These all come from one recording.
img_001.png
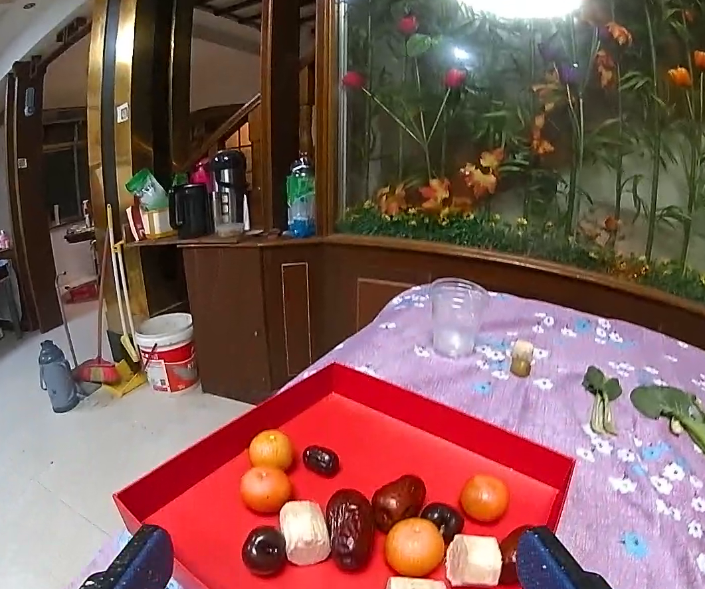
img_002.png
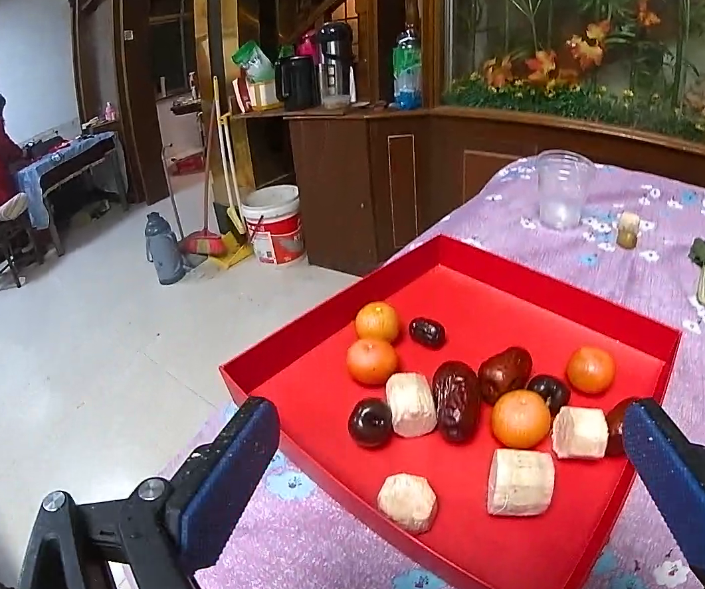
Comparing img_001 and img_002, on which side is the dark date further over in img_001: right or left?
left
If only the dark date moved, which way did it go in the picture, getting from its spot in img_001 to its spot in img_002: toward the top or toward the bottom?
toward the top
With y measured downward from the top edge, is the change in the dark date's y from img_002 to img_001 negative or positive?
positive
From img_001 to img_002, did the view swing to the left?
yes
